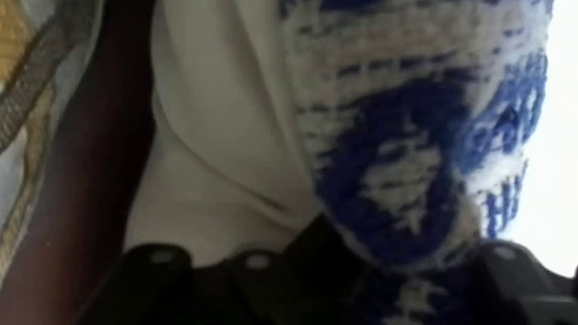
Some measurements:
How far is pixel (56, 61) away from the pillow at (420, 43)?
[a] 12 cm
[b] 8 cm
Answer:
[a]
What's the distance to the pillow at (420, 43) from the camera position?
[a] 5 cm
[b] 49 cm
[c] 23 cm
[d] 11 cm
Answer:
[d]
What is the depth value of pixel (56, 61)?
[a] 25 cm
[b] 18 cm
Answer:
[b]
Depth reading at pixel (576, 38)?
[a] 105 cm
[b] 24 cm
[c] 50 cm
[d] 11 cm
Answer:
[a]
